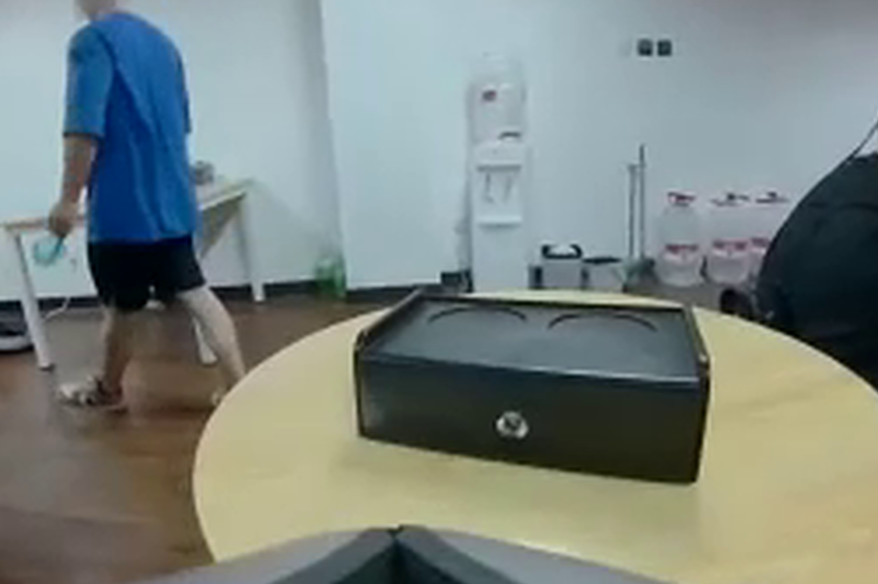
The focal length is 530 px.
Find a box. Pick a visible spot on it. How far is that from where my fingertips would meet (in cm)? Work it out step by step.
Where the fingertips would meet: pixel (356, 526), depth ≈ 10.7 cm
Box: pixel (536, 382), depth ≈ 32.6 cm
Forward = object depth − fingertip depth = 32.6 − 10.7 = 21.9 cm
Right of the fingertips ≈ 10.1 cm
Down from the fingertips ≈ 1.4 cm
Total distance = √(forward² + right² + down²) = √(21.9² + 10.1² + 1.4²) = 24.2 cm
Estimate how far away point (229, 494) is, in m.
0.328
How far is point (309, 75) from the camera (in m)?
2.816
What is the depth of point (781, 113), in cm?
263.5
